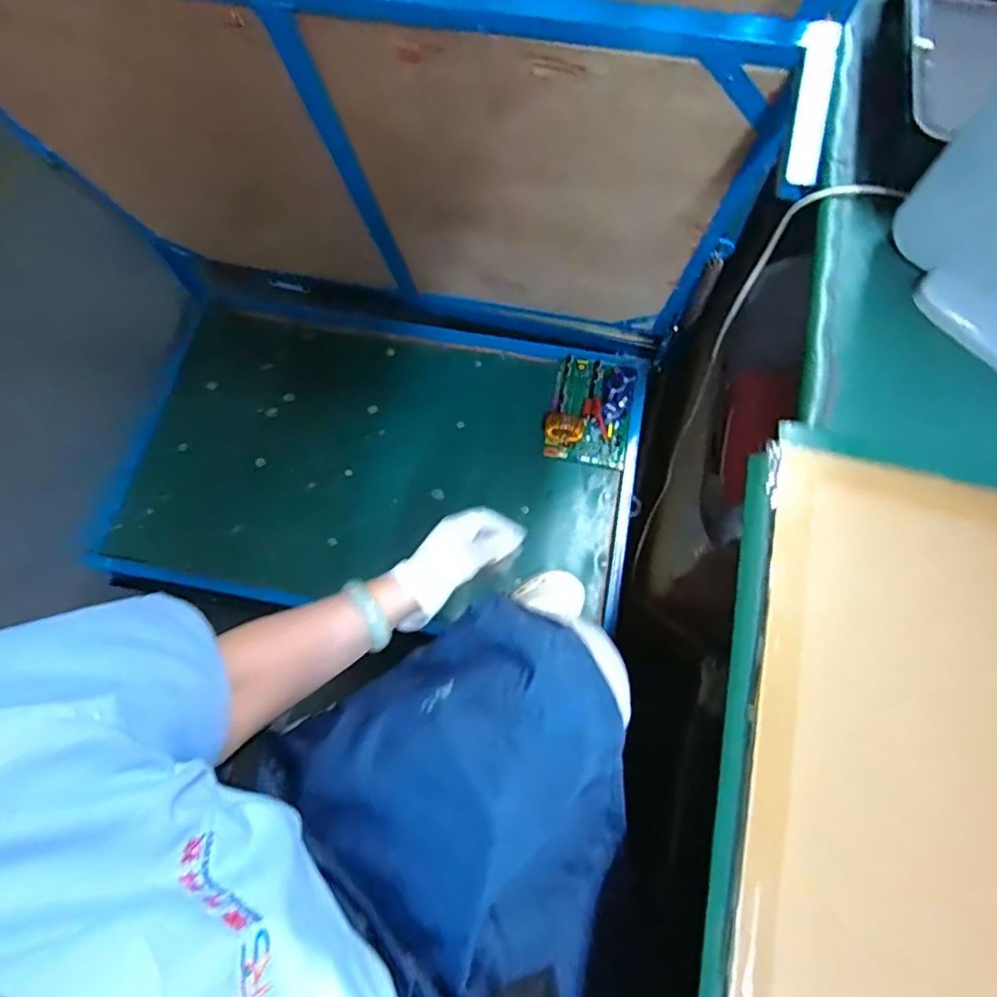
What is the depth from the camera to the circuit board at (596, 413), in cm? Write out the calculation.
Edges: (596, 361), (580, 463)
True size across the view ≈ 18.0 cm
Size in the image = √((596 − 580)² + (463 − 361)²) = 103 px
Focal length ≈ 580 px
Distance = focal length × true size ÷ size in the image = 580 × 18.0 ÷ 103 = 101.4 cm
